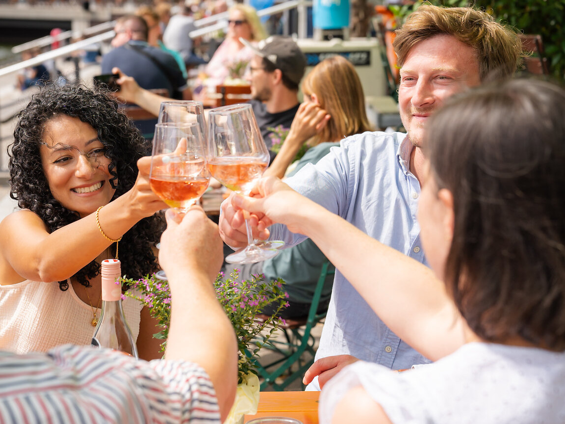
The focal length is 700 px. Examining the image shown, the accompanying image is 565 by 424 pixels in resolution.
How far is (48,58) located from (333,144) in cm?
447

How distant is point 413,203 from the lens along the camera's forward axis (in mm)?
1978

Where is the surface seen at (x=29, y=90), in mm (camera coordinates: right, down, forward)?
(-4755, -2296, 12864)

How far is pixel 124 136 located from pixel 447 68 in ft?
3.12

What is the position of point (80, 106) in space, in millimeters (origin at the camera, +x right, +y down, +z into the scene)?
(-595, -310, 2026)

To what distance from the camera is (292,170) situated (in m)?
3.33

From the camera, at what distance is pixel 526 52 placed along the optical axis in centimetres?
234

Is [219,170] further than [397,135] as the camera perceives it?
No

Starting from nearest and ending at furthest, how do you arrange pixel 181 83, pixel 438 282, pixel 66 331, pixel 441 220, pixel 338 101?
pixel 441 220 < pixel 438 282 < pixel 66 331 < pixel 338 101 < pixel 181 83

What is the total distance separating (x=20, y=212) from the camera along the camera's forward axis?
6.63 feet

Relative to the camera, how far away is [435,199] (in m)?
1.06

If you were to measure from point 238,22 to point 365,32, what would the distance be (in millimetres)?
2552

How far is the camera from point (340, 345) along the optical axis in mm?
1986

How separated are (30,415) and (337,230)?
699 millimetres

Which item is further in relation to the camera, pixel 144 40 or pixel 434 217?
pixel 144 40

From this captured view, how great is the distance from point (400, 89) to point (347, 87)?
1.86 m

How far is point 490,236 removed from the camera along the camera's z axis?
0.97 metres

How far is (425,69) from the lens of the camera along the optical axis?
6.53ft

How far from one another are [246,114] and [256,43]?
3992 millimetres

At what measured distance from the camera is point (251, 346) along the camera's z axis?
3.25 meters

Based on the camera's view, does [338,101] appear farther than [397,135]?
Yes

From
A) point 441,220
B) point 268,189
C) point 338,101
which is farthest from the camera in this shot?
point 338,101

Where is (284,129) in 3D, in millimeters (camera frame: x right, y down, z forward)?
(12, -532, 4523)
